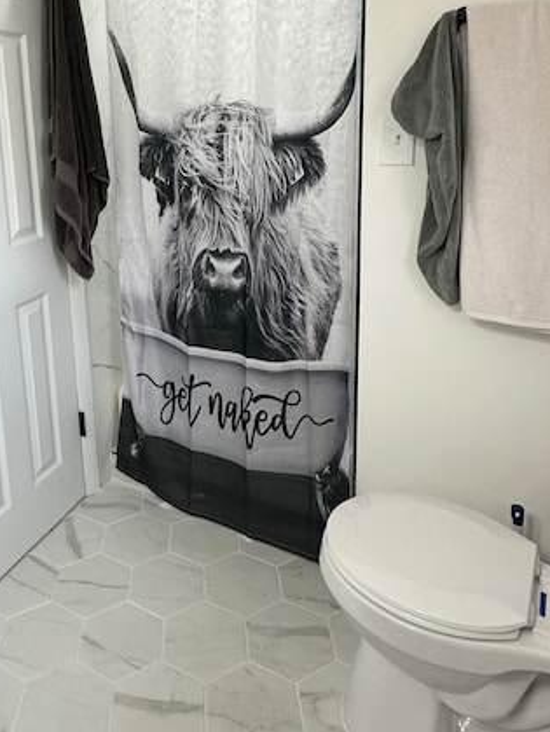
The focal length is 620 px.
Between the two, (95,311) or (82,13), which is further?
(95,311)

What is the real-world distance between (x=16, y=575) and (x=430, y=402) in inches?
51.6

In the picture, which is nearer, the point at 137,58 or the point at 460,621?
the point at 460,621

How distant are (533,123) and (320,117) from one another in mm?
509

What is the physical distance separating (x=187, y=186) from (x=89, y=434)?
962 millimetres

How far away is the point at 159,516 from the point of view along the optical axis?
223 cm

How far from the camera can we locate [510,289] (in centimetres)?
143

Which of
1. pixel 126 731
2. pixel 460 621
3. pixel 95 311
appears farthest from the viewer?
pixel 95 311

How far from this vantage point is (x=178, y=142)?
174cm

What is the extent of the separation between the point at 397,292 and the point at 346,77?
56 cm

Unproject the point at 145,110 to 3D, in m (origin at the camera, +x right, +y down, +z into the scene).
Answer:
(-0.39, -0.78, 1.74)

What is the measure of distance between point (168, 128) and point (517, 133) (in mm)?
945

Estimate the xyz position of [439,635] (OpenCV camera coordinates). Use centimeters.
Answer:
(28, 46, 132)

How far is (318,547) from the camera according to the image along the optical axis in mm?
2056

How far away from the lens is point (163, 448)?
2193 mm

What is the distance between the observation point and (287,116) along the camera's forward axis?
5.22 ft

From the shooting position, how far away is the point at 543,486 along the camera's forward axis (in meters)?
1.64

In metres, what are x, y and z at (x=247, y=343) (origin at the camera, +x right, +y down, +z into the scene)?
(-0.09, -0.08, 1.90)

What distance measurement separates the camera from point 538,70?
125cm

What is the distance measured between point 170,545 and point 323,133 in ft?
4.47

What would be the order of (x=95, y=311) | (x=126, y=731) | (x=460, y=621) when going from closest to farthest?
(x=460, y=621), (x=126, y=731), (x=95, y=311)

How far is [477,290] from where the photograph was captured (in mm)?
1451
